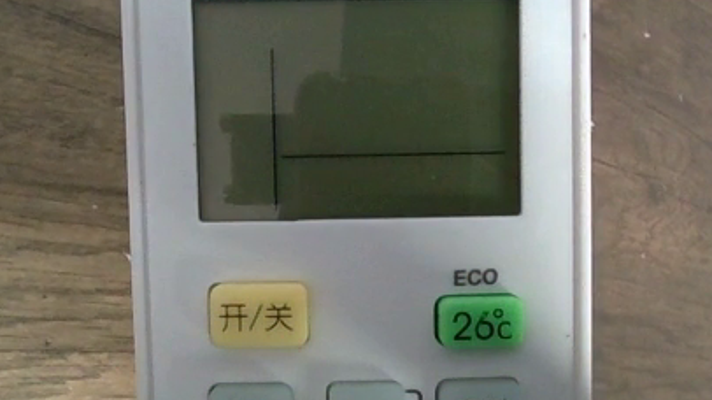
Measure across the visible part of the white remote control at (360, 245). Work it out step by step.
Actual size ≈ 5.3 cm
Endpoints: (132, 248), (589, 243)
Size in the image = sqrt((589 - 132)^2 + (248 - 243)^2) = 457 px
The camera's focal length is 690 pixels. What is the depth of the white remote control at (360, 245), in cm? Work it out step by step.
Distance from the camera = focal length * actual size / size in the image = 690 * 5.3 / 457 = 8.0 cm
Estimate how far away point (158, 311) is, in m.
0.080
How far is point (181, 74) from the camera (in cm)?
7.8
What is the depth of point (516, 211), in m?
0.080
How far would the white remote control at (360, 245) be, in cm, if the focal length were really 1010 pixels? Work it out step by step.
Distance from the camera = focal length * actual size / size in the image = 1010 * 5.3 / 457 = 11.7 cm
